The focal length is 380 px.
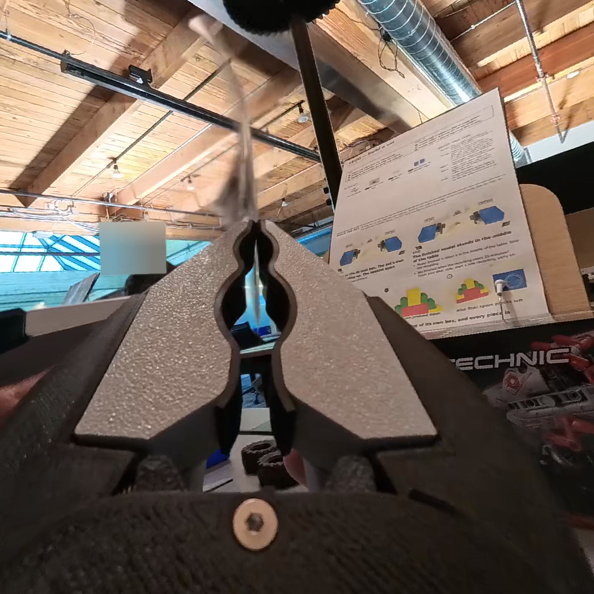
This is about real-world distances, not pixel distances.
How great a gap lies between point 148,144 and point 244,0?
13.188ft

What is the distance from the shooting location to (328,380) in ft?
0.25

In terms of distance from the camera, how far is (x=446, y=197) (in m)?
0.56

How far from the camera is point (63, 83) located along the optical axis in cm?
311.9

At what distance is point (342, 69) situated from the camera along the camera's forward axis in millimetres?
3004

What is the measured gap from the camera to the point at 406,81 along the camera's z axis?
356.8 cm

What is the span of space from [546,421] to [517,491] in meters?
0.29

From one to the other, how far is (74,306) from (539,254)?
47.7 cm

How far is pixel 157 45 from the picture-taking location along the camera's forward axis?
2.98m

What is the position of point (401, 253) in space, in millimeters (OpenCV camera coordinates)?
(147, -68, 574)

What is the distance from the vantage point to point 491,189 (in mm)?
522

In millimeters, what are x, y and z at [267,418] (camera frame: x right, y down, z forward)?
(-66, 240, 806)

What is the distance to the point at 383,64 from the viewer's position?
10.368ft

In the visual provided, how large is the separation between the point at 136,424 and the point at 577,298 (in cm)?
46.8

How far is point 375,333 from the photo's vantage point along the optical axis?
0.288 ft

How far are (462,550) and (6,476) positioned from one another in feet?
0.21

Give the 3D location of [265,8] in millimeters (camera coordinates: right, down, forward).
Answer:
(-102, -903, 1099)
